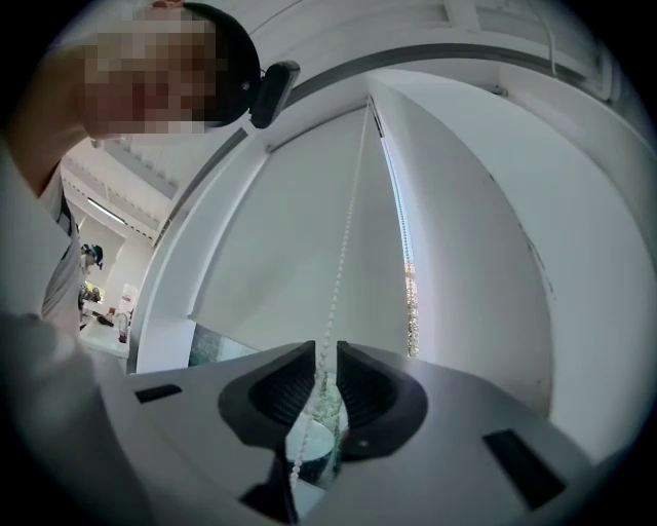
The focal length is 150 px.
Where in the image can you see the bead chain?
(344,247)

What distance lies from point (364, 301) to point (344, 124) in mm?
852

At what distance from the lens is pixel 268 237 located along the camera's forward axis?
1.485ft

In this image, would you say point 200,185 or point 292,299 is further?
point 200,185

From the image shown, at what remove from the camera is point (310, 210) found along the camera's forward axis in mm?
413

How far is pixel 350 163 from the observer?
433mm

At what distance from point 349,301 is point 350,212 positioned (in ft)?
0.656

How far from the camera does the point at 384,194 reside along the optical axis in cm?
32.2

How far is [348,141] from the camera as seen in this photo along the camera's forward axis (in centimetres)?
51.4

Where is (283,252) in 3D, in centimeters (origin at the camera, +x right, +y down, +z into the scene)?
(-11.6, -3.0, 38.7)

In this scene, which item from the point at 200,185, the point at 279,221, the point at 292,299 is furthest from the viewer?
the point at 200,185

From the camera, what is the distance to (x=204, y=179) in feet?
4.703

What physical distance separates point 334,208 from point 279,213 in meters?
0.211

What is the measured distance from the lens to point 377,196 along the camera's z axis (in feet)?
1.078

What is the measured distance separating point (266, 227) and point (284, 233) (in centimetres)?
11.3

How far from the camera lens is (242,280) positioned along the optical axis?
0.423m

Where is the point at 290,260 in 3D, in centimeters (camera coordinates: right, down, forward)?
(-9.3, -0.8, 36.2)

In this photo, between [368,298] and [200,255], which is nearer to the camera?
[368,298]
